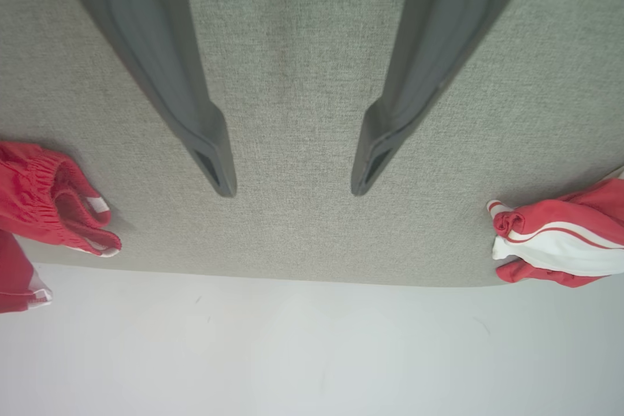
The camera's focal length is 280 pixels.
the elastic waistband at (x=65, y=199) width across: 52 mm
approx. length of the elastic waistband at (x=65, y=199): 109 mm
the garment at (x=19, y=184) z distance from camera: 212 mm
